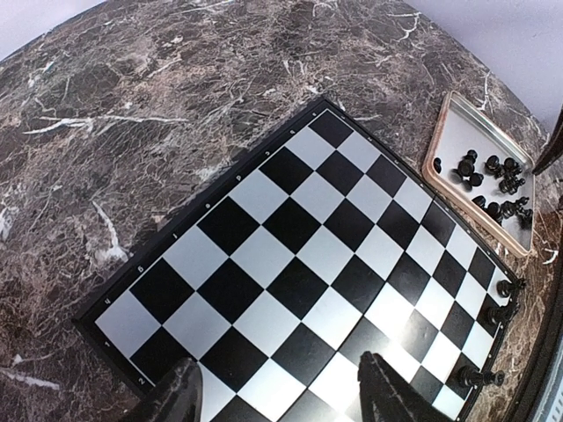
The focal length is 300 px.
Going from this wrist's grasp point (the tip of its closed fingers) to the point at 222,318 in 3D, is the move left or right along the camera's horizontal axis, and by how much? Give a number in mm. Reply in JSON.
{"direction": "left", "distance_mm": 35}

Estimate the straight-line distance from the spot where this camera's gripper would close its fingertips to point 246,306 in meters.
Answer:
0.10

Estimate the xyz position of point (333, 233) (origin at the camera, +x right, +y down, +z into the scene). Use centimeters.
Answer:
(4.3, 1.5, 21.6)

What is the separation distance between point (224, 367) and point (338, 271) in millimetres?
100

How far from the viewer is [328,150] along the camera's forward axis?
0.802 ft

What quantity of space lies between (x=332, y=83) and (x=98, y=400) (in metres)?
0.36

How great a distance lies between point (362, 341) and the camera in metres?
0.19

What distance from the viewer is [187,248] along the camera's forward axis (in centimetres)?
19.3

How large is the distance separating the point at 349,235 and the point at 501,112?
38.8 centimetres

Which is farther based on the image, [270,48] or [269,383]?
[270,48]

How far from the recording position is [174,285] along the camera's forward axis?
18.2cm

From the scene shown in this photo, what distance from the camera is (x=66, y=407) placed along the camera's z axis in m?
0.15

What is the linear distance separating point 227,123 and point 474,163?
0.887 ft

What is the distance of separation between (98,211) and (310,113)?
0.20 meters

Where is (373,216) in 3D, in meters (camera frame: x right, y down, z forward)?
(0.078, 0.004, 0.228)

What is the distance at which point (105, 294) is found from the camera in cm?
17.1

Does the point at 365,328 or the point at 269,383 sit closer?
the point at 269,383

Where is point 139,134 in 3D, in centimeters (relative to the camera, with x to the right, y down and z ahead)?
(-11.7, -6.7, 23.8)

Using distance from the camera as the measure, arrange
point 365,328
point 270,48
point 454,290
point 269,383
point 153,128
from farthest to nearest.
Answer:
point 270,48 → point 153,128 → point 454,290 → point 365,328 → point 269,383

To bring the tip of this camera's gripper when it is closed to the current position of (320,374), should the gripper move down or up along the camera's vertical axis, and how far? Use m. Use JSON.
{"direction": "down", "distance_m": 0.051}

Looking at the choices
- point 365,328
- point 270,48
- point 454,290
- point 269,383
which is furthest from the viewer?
point 270,48

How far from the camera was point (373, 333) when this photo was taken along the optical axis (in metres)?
0.19

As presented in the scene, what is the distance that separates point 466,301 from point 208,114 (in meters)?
0.28

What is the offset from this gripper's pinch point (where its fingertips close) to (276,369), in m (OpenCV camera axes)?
(-0.001, 0.045, 0.081)

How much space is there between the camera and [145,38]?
0.945 ft

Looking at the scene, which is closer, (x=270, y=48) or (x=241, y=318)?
(x=241, y=318)

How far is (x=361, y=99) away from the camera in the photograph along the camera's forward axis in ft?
0.99
